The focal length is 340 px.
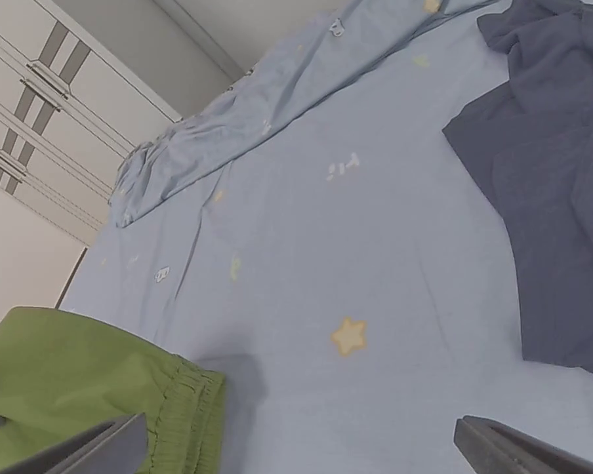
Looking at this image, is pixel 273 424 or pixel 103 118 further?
pixel 103 118

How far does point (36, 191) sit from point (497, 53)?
2.457 m

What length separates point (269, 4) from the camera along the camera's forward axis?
4.585 ft

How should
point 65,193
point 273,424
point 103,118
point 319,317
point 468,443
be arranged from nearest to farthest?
point 468,443 < point 273,424 < point 319,317 < point 103,118 < point 65,193

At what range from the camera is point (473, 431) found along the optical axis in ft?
0.254

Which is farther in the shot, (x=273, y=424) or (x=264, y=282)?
(x=264, y=282)

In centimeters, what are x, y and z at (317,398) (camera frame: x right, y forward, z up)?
(1.9, 27.5, -14.0)

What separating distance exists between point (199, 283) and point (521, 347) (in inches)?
17.39

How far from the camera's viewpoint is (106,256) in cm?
102.3

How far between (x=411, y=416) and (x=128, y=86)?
4.888 feet

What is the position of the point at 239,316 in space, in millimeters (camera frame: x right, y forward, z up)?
(-71, 408, -97)

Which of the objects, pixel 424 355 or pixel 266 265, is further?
pixel 266 265

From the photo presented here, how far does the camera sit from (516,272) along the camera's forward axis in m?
0.227

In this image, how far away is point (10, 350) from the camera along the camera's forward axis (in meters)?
0.264

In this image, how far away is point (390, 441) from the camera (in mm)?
215

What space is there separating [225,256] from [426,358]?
34.9 centimetres

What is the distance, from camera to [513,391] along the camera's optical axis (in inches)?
7.23

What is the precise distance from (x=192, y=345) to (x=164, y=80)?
4.186 ft

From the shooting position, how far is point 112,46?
114.1 centimetres

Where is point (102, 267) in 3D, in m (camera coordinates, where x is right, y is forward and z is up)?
(-0.608, 0.971, -0.091)

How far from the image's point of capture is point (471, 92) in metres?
0.372

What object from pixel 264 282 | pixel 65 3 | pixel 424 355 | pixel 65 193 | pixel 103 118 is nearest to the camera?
pixel 424 355

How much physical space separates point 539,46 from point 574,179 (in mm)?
191
